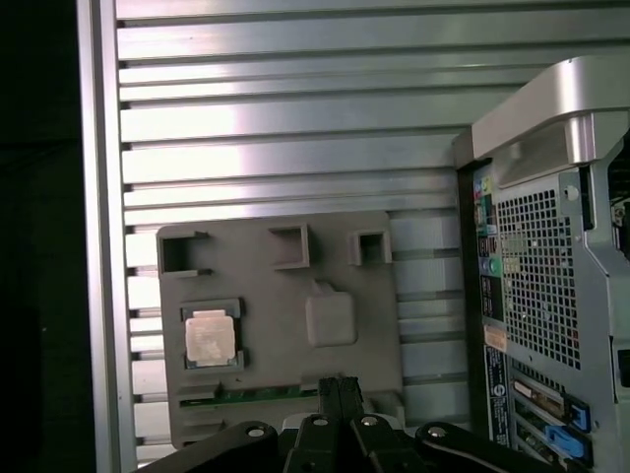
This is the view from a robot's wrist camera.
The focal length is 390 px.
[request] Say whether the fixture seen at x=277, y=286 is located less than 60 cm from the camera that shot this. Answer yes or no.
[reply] Yes
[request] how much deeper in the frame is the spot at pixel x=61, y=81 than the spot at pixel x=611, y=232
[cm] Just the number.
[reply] 97.7
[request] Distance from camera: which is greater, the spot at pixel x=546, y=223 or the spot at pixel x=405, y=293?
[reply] spot at pixel x=405, y=293
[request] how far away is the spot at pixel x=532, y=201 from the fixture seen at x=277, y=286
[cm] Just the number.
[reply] 21.9
